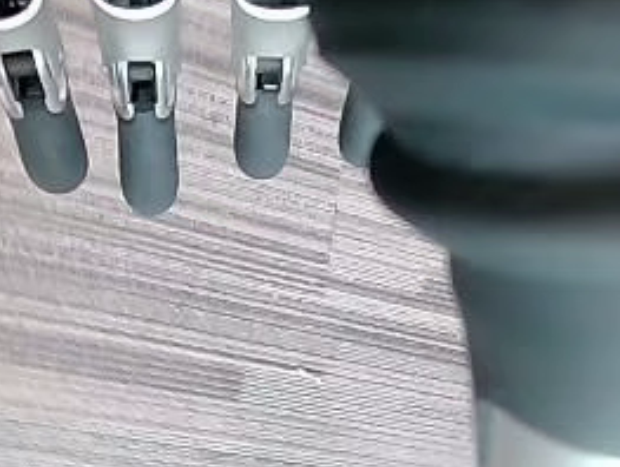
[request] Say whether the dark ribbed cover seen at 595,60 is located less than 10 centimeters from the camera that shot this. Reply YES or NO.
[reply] YES.
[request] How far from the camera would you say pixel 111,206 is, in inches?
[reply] 22.9 inches.
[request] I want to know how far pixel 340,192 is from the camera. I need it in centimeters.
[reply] 70.5 centimeters.
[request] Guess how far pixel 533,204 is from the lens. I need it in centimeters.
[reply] 6.6 centimeters.
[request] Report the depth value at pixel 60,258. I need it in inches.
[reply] 21.7 inches.
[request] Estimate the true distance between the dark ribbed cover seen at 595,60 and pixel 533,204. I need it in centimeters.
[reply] 1.4 centimeters.
